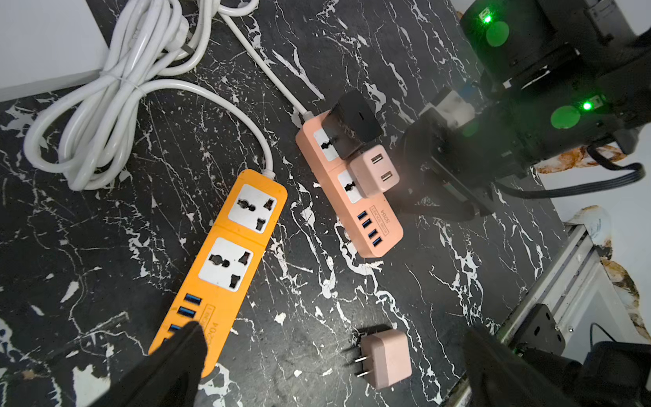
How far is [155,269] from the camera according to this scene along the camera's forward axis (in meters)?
0.233

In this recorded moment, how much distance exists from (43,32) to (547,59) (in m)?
0.379

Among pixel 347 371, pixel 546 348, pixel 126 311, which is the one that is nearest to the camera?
pixel 126 311

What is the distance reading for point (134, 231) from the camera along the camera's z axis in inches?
9.14

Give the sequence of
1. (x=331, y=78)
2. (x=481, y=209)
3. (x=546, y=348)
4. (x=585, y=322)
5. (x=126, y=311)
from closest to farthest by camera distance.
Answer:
(x=126, y=311), (x=481, y=209), (x=331, y=78), (x=546, y=348), (x=585, y=322)

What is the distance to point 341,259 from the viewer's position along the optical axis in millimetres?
296

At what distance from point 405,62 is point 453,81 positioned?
0.322 feet

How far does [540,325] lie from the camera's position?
0.379 metres

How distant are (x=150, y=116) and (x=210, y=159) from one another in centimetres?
6.3

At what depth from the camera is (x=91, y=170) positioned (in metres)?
0.199

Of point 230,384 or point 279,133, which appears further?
point 279,133

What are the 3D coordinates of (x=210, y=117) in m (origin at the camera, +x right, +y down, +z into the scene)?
(-0.116, -0.083, 0.270)

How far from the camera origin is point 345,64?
0.342 metres

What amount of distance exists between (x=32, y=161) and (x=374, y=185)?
0.834 ft

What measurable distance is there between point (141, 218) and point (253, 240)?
0.320 feet

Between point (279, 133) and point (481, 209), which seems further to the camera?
point (279, 133)

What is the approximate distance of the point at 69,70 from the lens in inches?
8.75

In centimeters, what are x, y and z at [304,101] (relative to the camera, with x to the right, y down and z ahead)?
(-2.5, -11.5, 31.1)

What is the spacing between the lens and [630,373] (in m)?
0.245

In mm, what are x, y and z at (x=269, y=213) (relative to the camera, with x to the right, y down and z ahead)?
(-51, 8, 245)

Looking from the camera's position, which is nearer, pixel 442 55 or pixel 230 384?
pixel 230 384

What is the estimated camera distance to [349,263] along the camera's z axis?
0.980 ft

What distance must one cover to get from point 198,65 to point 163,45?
0.042 m
